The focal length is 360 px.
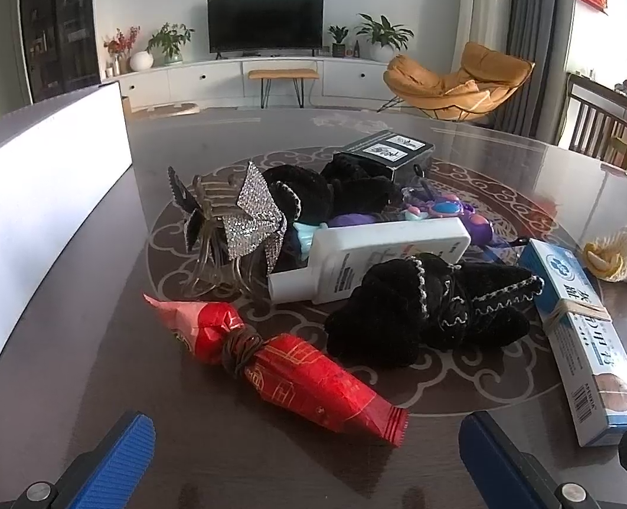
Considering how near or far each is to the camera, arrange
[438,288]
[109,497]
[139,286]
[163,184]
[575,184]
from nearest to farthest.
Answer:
[109,497]
[438,288]
[139,286]
[163,184]
[575,184]

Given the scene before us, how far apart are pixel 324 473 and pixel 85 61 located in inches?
141.83

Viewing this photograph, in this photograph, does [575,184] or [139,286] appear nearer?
[139,286]

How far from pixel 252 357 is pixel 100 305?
0.130 m

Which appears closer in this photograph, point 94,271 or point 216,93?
point 94,271

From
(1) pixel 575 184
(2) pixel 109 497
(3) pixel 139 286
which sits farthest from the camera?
(1) pixel 575 184

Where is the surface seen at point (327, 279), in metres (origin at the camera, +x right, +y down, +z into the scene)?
(0.008, 0.014, 0.198)

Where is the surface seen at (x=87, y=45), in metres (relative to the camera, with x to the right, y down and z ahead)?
(-1.948, -1.961, 2.354)

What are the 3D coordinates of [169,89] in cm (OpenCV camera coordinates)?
(-114.9, -139.6, 259.6)

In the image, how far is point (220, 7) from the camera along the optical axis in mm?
2390

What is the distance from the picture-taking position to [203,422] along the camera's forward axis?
0.476 feet

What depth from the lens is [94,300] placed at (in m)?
0.208

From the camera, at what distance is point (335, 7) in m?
2.463

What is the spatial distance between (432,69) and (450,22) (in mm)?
500

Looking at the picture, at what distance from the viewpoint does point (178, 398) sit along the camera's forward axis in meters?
0.155

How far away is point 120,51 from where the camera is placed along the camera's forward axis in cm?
249.0

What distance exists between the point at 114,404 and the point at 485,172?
451mm

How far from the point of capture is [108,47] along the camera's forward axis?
2449mm

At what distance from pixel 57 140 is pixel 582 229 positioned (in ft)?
1.680

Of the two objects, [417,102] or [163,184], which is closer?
[163,184]

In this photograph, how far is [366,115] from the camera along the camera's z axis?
23.27 inches

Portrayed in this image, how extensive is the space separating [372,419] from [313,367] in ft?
0.098

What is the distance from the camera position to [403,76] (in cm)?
201.2
